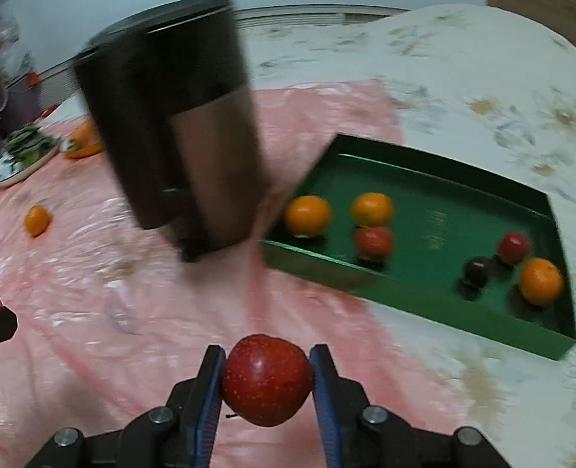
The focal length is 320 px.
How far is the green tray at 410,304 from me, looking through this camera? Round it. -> 0.24 m
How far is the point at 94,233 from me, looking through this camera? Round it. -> 0.33 m
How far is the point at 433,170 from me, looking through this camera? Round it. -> 0.38 m
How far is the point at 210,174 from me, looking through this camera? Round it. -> 0.27 m
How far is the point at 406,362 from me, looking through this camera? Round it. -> 0.20 m
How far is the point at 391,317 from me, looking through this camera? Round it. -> 0.24 m
